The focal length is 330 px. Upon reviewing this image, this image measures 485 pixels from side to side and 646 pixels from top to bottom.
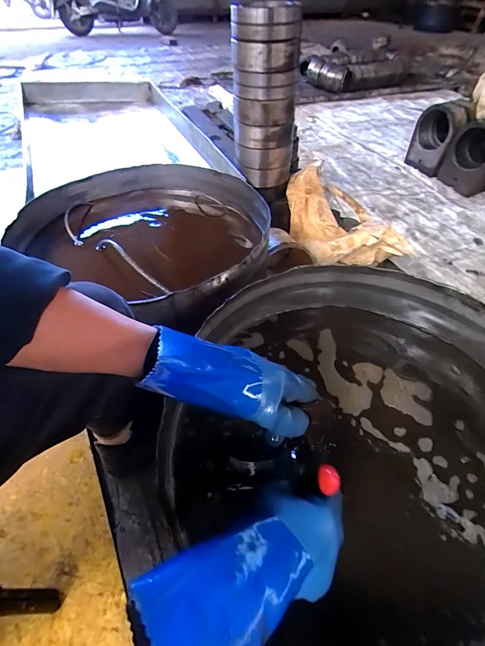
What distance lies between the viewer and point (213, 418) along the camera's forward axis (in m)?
0.492

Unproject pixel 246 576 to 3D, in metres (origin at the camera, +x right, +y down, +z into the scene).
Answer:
(0.003, 0.176, 0.227)

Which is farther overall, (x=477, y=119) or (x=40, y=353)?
(x=477, y=119)

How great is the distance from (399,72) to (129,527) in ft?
7.663

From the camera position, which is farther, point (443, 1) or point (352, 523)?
point (443, 1)

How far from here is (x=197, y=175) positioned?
0.829 m

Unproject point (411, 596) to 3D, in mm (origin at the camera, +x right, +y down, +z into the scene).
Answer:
(188, 304, 362)

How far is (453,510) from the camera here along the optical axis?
41.3 centimetres

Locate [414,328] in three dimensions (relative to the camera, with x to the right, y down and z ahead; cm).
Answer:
(31.0, 1.0, 58.9)

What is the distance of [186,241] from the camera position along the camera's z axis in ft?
3.159

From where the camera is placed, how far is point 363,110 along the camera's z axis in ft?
5.177

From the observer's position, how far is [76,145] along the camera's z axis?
1.636 metres

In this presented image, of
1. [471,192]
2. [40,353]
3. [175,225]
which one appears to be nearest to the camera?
[40,353]

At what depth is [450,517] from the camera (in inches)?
16.06

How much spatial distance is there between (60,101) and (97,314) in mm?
1879

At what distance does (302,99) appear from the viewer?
5.684 ft

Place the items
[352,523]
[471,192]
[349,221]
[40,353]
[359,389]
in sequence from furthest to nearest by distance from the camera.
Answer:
1. [471,192]
2. [349,221]
3. [359,389]
4. [352,523]
5. [40,353]

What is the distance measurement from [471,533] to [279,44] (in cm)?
93.9

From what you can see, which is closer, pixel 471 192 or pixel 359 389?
pixel 359 389

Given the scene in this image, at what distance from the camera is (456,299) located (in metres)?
0.522

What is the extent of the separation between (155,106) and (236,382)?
1760 millimetres

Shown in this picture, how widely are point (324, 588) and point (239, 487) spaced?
0.164m

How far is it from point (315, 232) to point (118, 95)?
1430 millimetres
